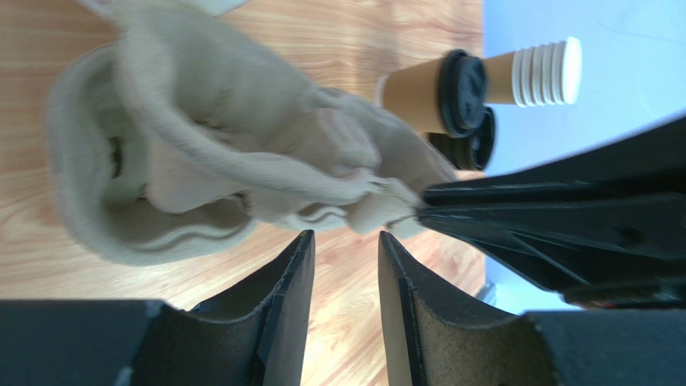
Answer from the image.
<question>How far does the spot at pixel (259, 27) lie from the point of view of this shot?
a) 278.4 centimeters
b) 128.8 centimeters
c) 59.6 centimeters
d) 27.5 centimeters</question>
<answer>d)</answer>
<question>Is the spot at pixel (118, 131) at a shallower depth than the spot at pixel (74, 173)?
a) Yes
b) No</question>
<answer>b)</answer>
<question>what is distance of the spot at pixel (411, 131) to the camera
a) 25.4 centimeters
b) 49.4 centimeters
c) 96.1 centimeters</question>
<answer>a)</answer>
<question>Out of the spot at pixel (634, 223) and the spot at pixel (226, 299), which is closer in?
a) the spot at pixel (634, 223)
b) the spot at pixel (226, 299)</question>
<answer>b)</answer>
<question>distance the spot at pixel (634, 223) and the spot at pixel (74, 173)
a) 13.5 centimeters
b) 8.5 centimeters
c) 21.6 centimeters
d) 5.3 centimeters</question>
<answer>c)</answer>
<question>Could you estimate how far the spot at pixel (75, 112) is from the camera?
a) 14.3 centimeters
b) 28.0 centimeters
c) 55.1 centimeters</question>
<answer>a)</answer>
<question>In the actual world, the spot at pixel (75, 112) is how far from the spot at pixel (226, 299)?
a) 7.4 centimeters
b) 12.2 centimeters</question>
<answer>b)</answer>
